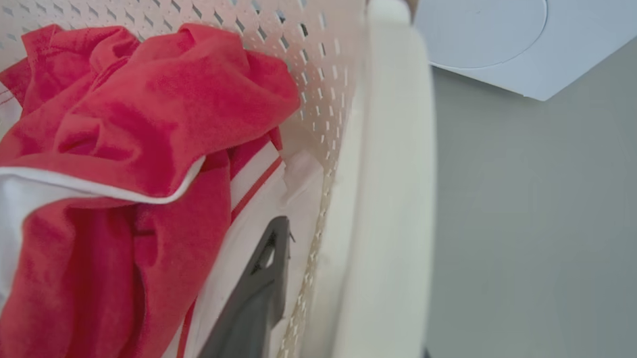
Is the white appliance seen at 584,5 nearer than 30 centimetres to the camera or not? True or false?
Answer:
true
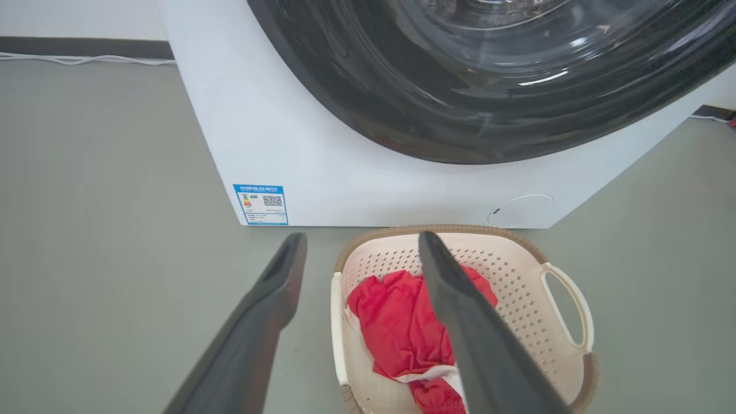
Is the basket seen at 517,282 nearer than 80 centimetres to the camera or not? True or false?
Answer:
true
